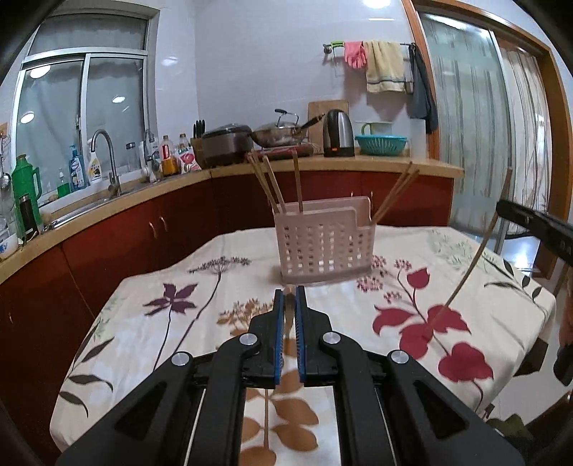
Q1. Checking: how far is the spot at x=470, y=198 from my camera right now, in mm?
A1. 1200 mm

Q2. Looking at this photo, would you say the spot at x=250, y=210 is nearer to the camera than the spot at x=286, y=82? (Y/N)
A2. Y

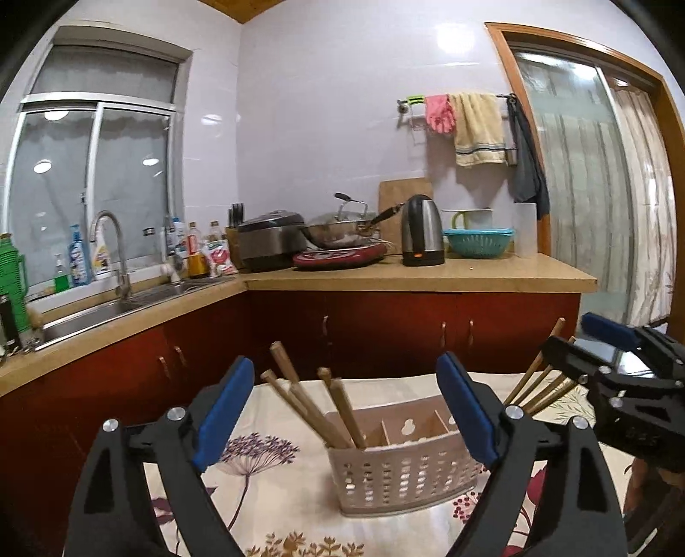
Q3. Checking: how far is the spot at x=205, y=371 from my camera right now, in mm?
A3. 733 mm

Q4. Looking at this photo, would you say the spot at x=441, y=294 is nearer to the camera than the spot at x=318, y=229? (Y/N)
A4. Y

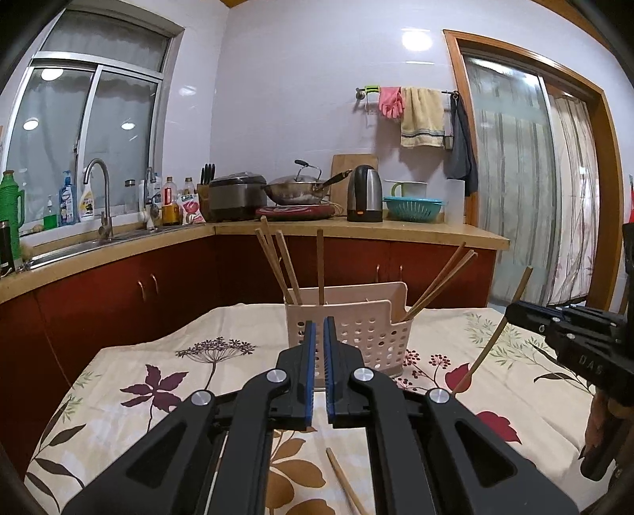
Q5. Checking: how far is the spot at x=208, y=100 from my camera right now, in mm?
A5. 1376 mm

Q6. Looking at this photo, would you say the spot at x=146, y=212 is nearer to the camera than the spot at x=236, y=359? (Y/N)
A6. N

